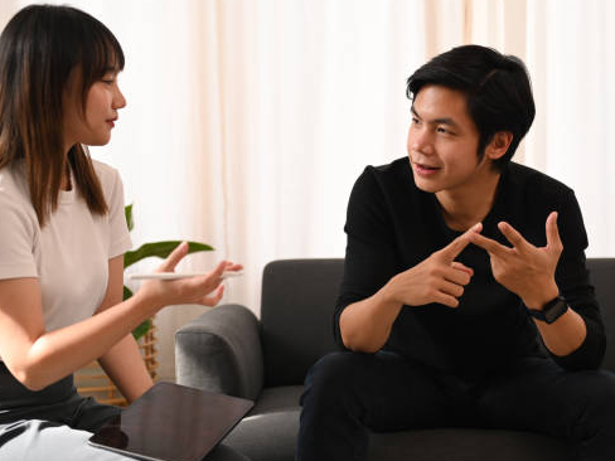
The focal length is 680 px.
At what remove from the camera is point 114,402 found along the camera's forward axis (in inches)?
100

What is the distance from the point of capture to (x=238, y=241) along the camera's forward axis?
2.68 metres

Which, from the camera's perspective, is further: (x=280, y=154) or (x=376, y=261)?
(x=280, y=154)

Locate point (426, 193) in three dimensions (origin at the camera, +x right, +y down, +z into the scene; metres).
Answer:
(0.28, -0.09, 1.64)

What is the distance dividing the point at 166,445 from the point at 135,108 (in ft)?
6.29

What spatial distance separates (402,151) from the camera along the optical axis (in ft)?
8.72

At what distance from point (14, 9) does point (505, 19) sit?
1939 mm

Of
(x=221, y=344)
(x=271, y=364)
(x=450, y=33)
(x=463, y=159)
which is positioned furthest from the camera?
(x=450, y=33)

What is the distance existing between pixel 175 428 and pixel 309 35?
194 cm

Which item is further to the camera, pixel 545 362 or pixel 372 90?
pixel 372 90

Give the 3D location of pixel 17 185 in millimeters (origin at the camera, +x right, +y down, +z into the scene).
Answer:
(-463, -71, 1071)

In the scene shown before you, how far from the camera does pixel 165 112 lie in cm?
268

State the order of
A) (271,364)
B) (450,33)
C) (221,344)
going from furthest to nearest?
(450,33)
(271,364)
(221,344)

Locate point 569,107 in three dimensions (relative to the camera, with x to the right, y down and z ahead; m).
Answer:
(1.02, -0.48, 2.68)

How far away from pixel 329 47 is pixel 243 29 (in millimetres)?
344

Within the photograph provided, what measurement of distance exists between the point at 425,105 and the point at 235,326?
852 millimetres

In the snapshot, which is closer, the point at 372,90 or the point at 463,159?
the point at 463,159

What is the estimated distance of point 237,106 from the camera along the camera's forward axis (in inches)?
105

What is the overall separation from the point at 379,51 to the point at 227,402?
6.06 ft

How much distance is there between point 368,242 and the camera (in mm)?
1582

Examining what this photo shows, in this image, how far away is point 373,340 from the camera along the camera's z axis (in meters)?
1.44

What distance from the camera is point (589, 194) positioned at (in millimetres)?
2678

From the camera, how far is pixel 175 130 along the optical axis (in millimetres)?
2676
